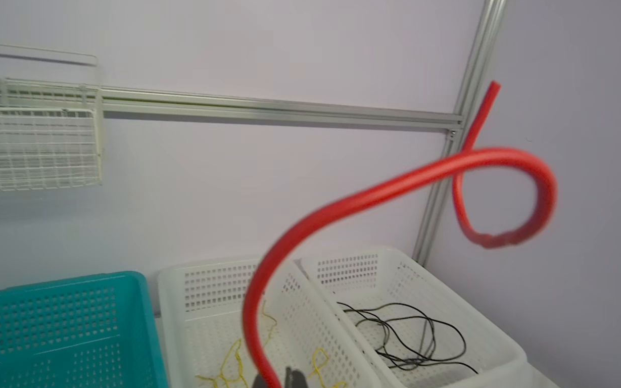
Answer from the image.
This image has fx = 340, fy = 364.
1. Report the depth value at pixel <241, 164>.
0.641m
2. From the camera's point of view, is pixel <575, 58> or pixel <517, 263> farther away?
Pixel <517, 263>
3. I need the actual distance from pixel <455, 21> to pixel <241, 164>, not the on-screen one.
0.554m
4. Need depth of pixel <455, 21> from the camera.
0.782m
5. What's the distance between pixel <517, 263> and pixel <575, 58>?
0.403m
